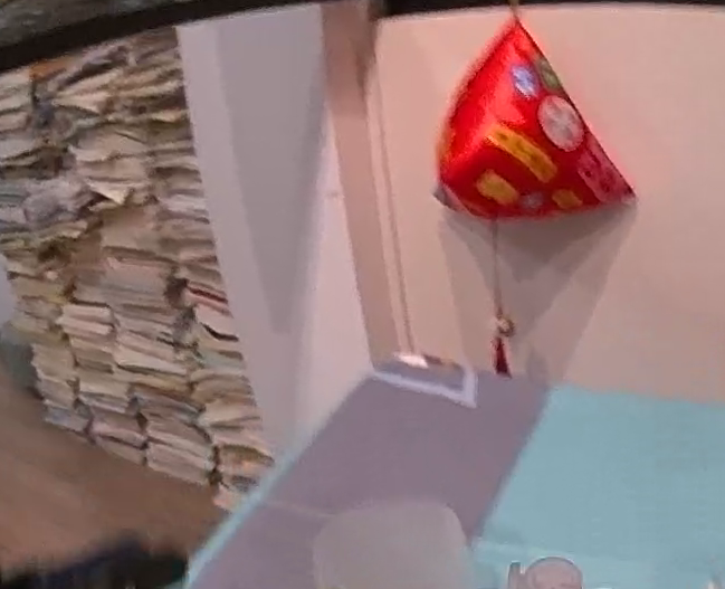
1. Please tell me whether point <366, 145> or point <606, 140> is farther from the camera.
Point <366, 145>
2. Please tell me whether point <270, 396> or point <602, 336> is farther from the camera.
Point <270, 396>
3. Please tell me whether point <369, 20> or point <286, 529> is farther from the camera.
Point <369, 20>
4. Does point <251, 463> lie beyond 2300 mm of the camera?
Nope
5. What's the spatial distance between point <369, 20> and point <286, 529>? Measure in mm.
Around 556 mm
